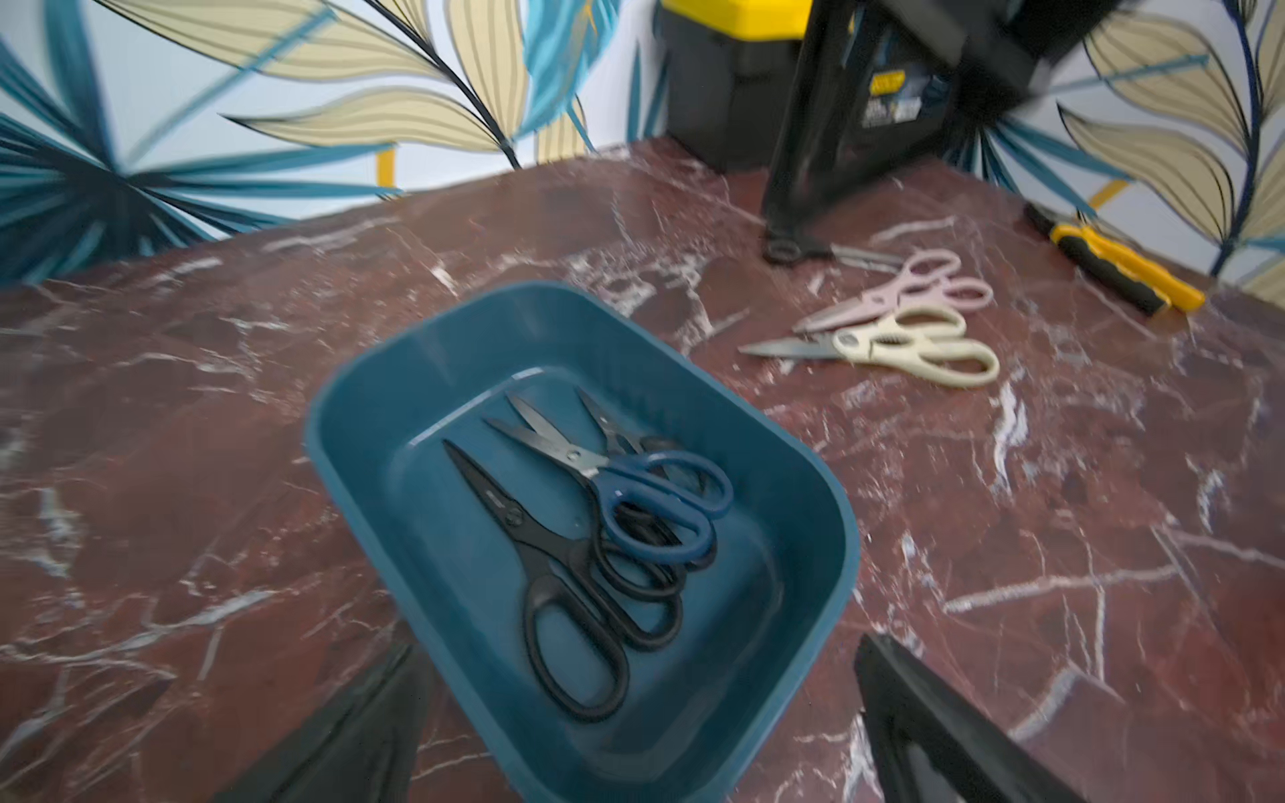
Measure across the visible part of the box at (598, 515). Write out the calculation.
True size ≈ 25.0 cm
Edges: (463, 305), (754, 757)
Size in pixels = √((754 - 463)² + (757 - 305)²) = 538 px
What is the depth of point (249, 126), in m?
0.411
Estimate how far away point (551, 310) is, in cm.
29.3
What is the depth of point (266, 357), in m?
0.327
